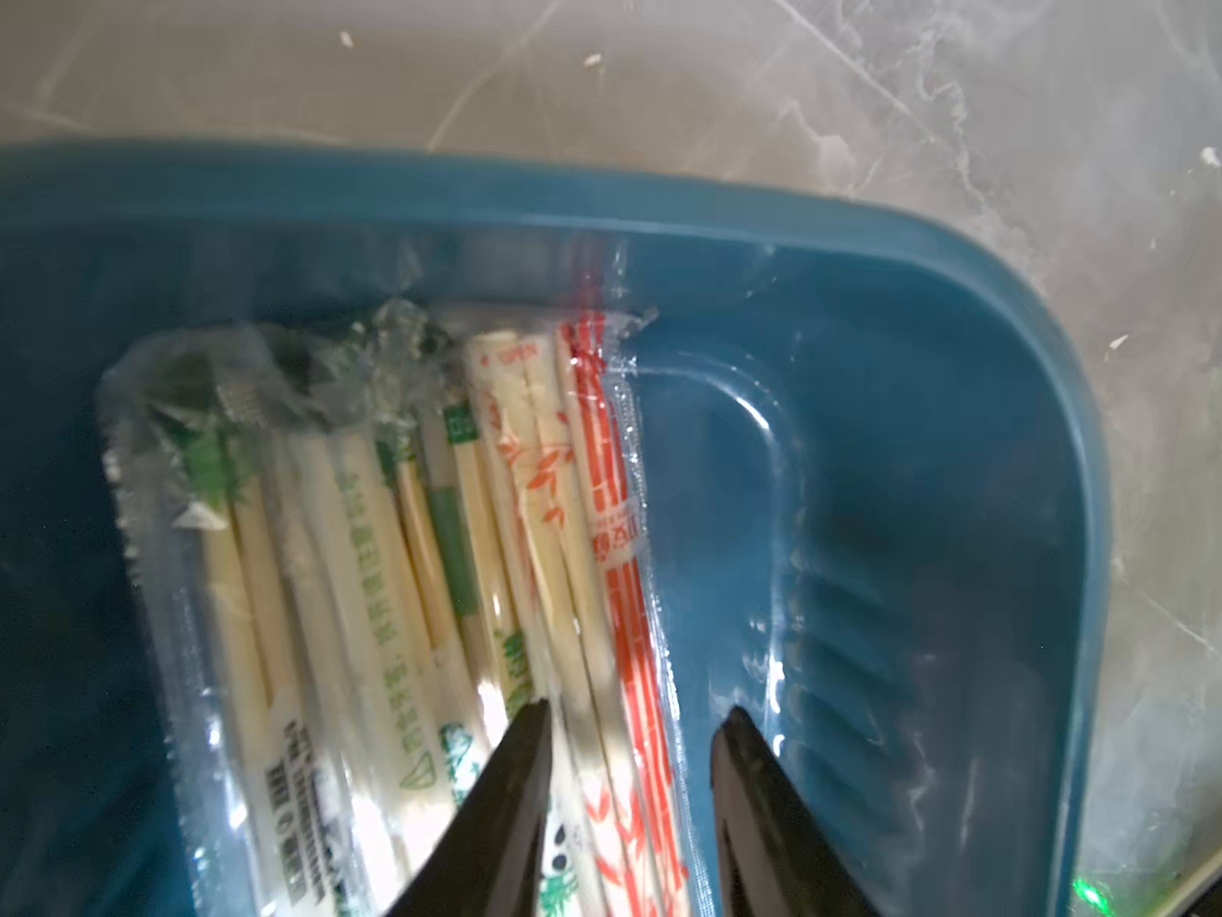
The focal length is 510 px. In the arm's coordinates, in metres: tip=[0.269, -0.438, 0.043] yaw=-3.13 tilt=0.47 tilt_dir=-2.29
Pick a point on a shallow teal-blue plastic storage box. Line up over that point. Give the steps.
Shallow teal-blue plastic storage box: pixel (815, 536)
Where the gripper would land: (604, 699)
Gap right in the image ≈ 0.058 m
Gap up in the image ≈ 0.024 m
Image right, in the arm's axes = (cos(yaw), sin(yaw)) = (cos(-3.13), sin(-3.13)) = (-1.000, -0.012)
Image up, in the arm's axes = (-sin(yaw), cos(yaw)) = (0.012, -1.000)
Move = gap right · image right + gap up · image up = 0.058 · (-1.000, -0.012) + 0.024 · (0.012, -1.000) = (-0.058, -0.025) m
Target = tip + move = (0.269, -0.438) + (-0.058, -0.025) = (0.211, -0.463) m
Length of the move = √((-0.058)² + (-0.025)²) = 0.063 m
Lined up before the move (within 0.02 m)? 0.063 ≥ 0.02, so no
